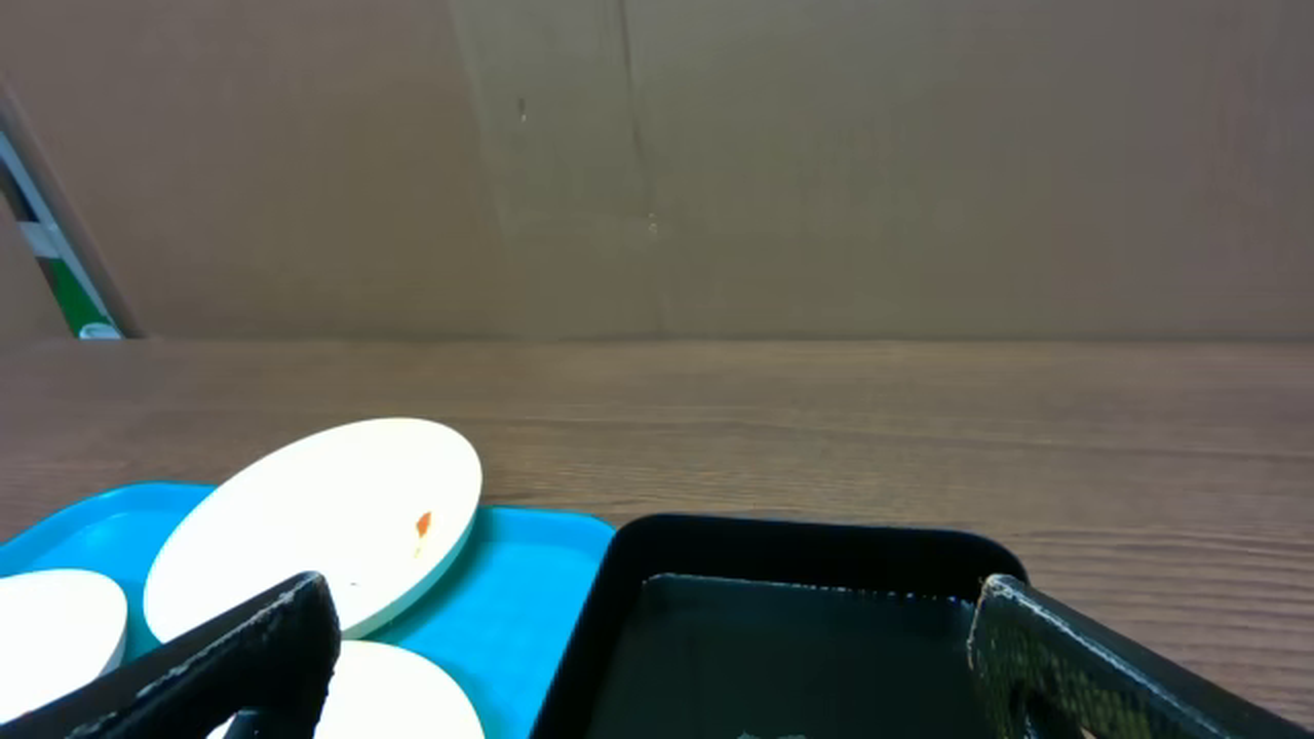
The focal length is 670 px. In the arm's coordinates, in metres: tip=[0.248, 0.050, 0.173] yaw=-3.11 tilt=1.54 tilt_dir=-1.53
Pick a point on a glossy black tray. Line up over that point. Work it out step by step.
Glossy black tray: pixel (799, 545)
Where the gripper would land: below the picture
Gap right in the picture ~ 0.055 m
Gap up in the picture ~ 0.186 m
Picture right, in the arm's axes = (cos(yaw), sin(yaw)) = (cos(-3.11), sin(-3.11)) = (-1.000, -0.032)
Picture up, in the arm's axes = (-sin(yaw), cos(yaw)) = (0.032, -1.000)
Move = gap right * picture right + gap up * picture up = 0.055 * (-1.000, -0.032) + 0.186 * (0.032, -1.000) = (-0.049, -0.188) m
Goal = tip + move = (0.248, 0.050) + (-0.049, -0.188) = (0.199, -0.138) m
Distance to move = sqrt((-0.049)**2 + (-0.188)**2) = 0.194 m
Lined up before moving (within 0.02 m)? 0.194 >= 0.02, so no
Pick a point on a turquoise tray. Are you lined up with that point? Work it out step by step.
Turquoise tray: pixel (532, 555)
Where the gripper would land: below the picture
Gap right in the picture ~ -0.090 m
Gap up in the picture ~ 0.226 m
Picture right, in the arm's axes = (cos(yaw), sin(yaw)) = (cos(-3.11), sin(-3.11)) = (-1.000, -0.032)
Picture up, in the arm's axes = (-sin(yaw), cos(yaw)) = (0.032, -1.000)
Move = gap right * picture right + gap up * picture up = -0.090 * (-1.000, -0.032) + 0.226 * (0.032, -1.000) = (0.097, -0.223) m
Goal = tip + move = (0.248, 0.050) + (0.097, -0.223) = (0.345, -0.173) m
Distance to move = sqrt(0.097**2 + (-0.223)**2) = 0.243 m
Lined up (within 0.02 m)? 0.243 >= 0.02, so no
